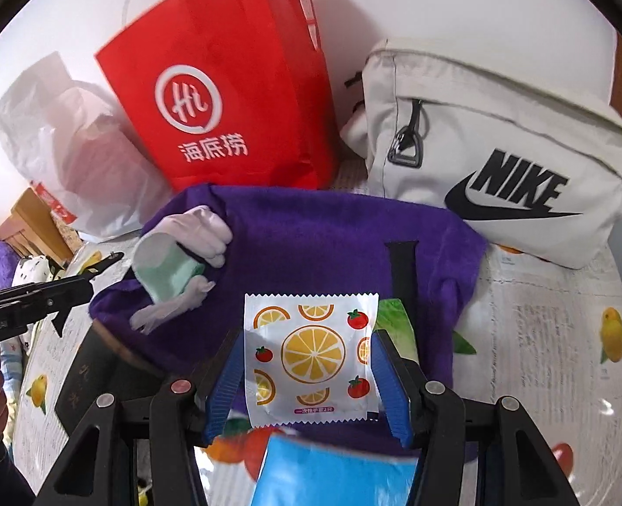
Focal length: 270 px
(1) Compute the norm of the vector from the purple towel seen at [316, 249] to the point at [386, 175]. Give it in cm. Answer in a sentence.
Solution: In the real scene, the purple towel seen at [316, 249] and the point at [386, 175] are separated by 10.0 centimetres, point to point.
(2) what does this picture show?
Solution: A two-fingered gripper holding a fruit-patterned packet above a cluttered tabletop with a purple cloth and several bags.
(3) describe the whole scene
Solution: A black gripper with blue pads is holding a small white packet printed with orange slices and strawberries or tomatoes over a purple cloth. Behind it are a white plastic bag, a red bag with white lettering and a light-coloured Nike bag. Everything sits on a surface with a printed cover showing text, fruit and yellow birds.
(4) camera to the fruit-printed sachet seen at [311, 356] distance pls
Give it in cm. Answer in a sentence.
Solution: Measured from the camera, the fruit-printed sachet seen at [311, 356] is 11.4 centimetres away.
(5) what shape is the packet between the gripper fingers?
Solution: roughly square, with zigzag edges
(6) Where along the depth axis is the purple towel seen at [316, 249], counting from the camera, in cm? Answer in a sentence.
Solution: Looking through the camera, the purple towel seen at [316, 249] is about 26.5 centimetres away.
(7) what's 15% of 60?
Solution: 15% of 60 is 9.
